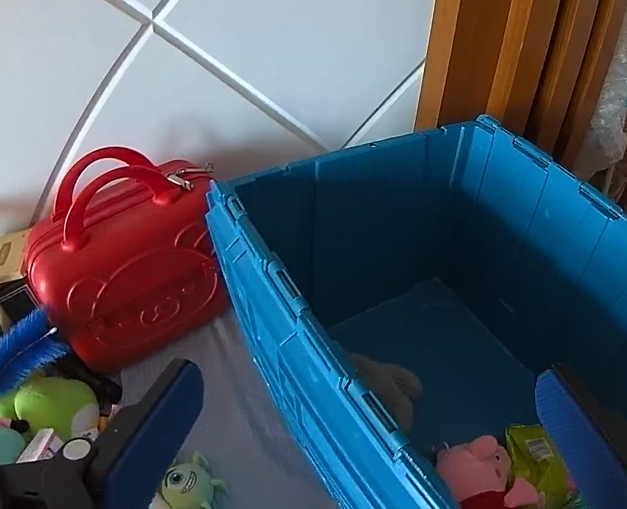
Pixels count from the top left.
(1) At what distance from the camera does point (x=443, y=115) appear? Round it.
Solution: 0.63 metres or so.
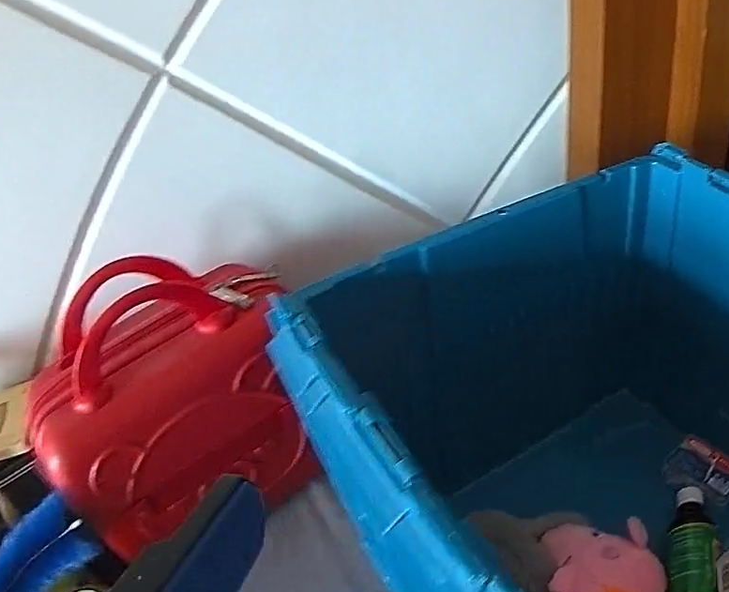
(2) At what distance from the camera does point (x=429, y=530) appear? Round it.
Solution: 0.24 metres or so.
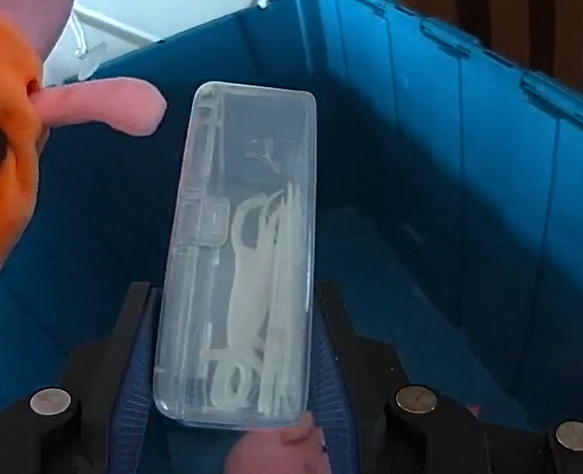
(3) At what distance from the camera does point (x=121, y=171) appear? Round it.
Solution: 0.59 metres or so.
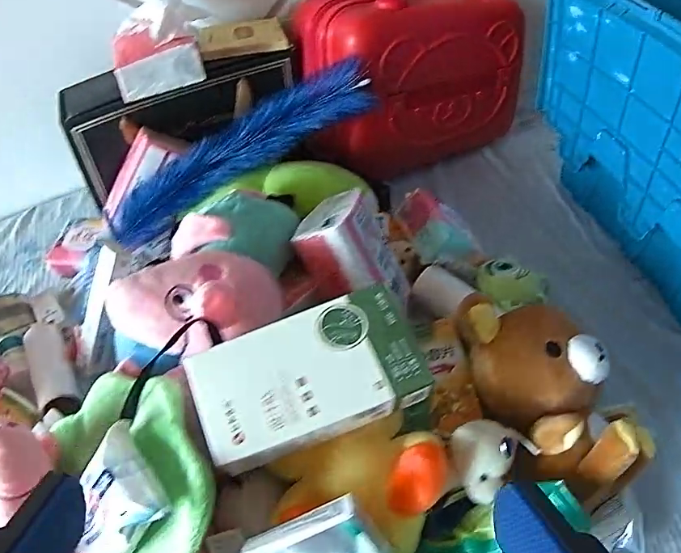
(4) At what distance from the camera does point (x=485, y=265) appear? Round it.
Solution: 0.49 metres or so.
